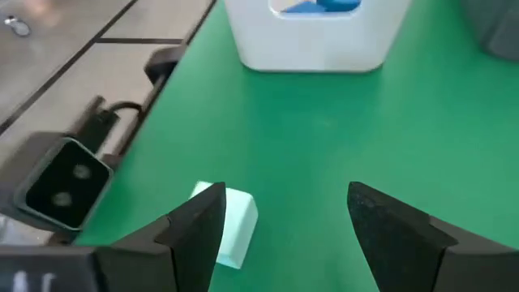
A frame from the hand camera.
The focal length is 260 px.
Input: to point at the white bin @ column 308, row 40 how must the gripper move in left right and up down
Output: right by 0.9 inches; up by 2.4 inches
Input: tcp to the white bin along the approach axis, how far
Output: 4.0 inches
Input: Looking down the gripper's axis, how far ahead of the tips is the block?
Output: 0.5 inches
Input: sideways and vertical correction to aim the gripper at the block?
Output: left by 0.9 inches; down by 1.0 inches
